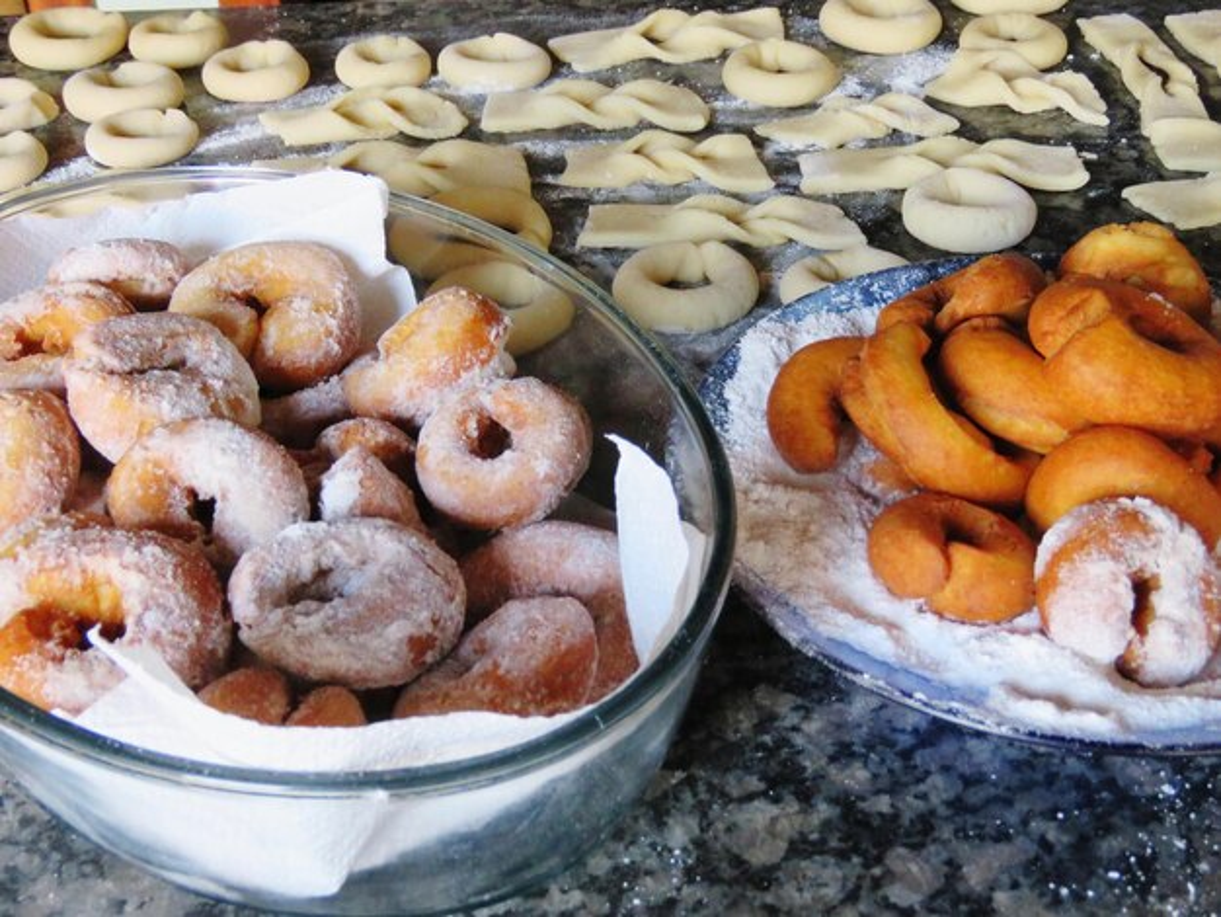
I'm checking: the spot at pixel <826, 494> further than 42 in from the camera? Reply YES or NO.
NO

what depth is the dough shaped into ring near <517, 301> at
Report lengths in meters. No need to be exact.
0.82 m

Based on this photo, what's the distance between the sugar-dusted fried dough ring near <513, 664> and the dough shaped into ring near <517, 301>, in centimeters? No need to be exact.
20 cm

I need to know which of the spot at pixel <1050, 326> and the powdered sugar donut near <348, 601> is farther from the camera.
the spot at pixel <1050, 326>

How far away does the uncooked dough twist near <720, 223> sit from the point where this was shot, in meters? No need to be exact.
1.03 m

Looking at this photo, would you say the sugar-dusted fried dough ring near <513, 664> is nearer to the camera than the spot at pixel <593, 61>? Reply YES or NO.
YES

